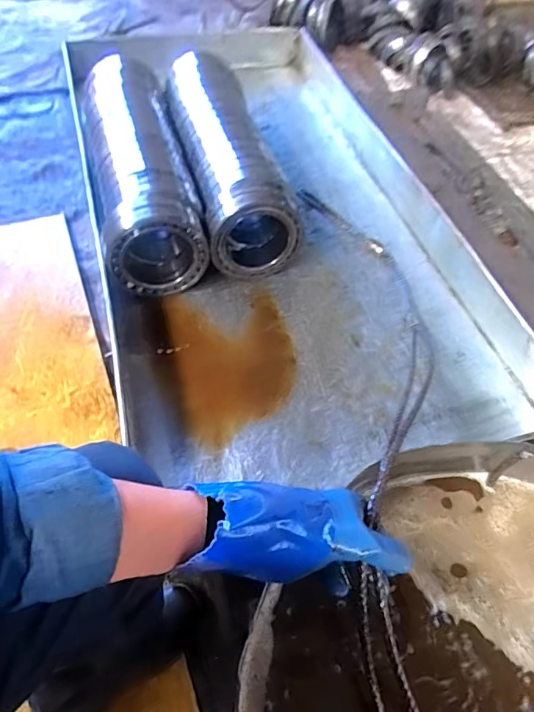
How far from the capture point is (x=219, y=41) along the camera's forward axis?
1.463 meters

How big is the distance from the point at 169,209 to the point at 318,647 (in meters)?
0.732

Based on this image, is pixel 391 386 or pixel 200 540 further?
pixel 391 386

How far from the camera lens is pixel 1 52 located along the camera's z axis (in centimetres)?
204.4

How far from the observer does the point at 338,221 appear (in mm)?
1095

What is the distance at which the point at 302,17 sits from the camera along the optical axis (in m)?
1.690

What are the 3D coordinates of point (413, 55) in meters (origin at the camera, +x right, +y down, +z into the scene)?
(0.458, -0.932, 1.590)

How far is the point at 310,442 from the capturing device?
2.660 ft

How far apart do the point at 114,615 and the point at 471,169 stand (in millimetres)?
1215

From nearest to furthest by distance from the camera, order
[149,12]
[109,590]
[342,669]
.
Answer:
[109,590]
[342,669]
[149,12]

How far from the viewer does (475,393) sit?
85.1cm

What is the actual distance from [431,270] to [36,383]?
82.7 centimetres

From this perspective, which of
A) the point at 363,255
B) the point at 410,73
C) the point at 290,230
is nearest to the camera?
the point at 290,230

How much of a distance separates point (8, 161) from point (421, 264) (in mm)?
1230

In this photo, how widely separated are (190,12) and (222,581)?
224.7cm

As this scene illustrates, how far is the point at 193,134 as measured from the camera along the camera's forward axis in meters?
1.073

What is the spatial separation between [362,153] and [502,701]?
1.127 m

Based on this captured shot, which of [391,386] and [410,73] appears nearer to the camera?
[391,386]

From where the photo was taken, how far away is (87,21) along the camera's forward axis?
7.001 feet

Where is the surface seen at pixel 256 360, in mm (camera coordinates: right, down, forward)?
(-18, 11, 918)

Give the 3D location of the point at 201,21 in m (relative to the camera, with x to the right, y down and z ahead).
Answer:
(-0.249, -1.285, 2.010)

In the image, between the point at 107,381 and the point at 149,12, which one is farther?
the point at 149,12

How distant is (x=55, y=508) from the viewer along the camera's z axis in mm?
318
